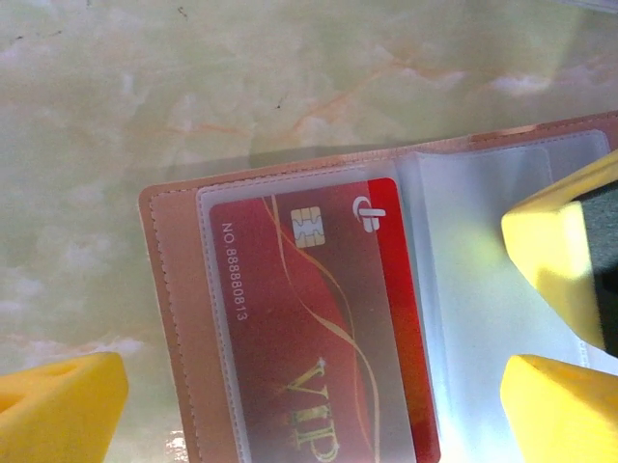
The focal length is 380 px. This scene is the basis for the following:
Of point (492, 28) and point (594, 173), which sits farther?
point (492, 28)

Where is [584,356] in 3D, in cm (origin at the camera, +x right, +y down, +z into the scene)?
(8.7, 3.9, 11.8)

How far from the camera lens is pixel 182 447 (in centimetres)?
11.6

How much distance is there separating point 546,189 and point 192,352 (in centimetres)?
11.7

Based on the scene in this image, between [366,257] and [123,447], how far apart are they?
0.309 feet

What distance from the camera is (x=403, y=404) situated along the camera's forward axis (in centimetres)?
11.4

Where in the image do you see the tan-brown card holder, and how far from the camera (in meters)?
(161, 281), 0.117 meters

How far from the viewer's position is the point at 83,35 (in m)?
0.118

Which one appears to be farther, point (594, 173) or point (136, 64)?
point (136, 64)

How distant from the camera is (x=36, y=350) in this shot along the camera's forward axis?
0.375 feet

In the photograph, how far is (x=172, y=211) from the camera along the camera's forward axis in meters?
0.117

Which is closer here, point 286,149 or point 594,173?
point 594,173

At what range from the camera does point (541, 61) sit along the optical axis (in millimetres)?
125

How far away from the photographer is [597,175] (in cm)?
9.1

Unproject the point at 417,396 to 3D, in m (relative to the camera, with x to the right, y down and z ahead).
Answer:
(0.033, 0.050, 0.114)

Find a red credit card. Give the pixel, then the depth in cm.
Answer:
(309, 328), 11.1 cm

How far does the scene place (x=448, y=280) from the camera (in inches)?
4.45

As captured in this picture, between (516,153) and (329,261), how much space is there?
67 millimetres

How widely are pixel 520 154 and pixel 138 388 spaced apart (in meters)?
0.138
